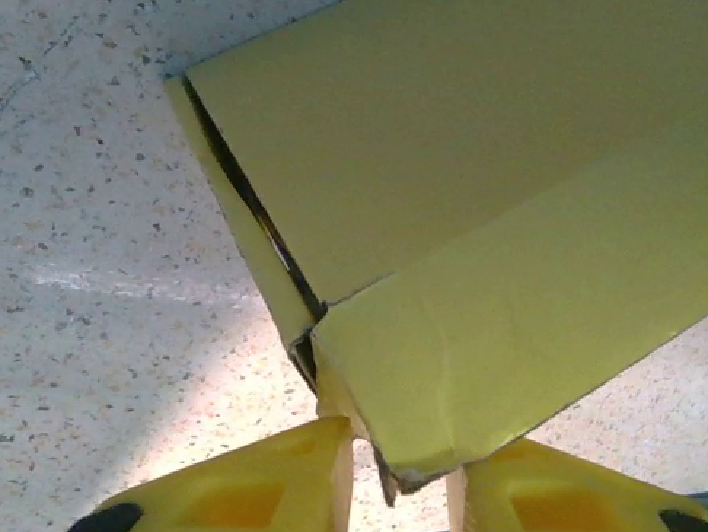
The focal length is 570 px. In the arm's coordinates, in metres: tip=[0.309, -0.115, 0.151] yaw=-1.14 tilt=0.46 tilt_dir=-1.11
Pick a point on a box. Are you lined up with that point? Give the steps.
Box: pixel (498, 169)
Spot straight below the gripper: (230, 181)
Error right in the picture ≈ 0.029 m
Error up in the picture ≈ 0.039 m
Picture right, in the arm's axes = (cos(yaw), sin(yaw)) = (cos(-1.14), sin(-1.14)) = (0.418, -0.909)
Picture up, in the arm's axes = (-sin(yaw), cos(yaw)) = (0.909, 0.418)
Move = error right × picture right + error up × picture up = 0.029 × (0.418, -0.909) + 0.039 × (0.909, 0.418) = (0.048, -0.010) m
New position = tip + move = (0.309, -0.115) + (0.048, -0.010) = (0.357, -0.125) m
Length of the move = √(0.048² + (-0.010)²) = 0.049 m
Lined up (within 0.02 m)? 0.049 ≥ 0.02, so no
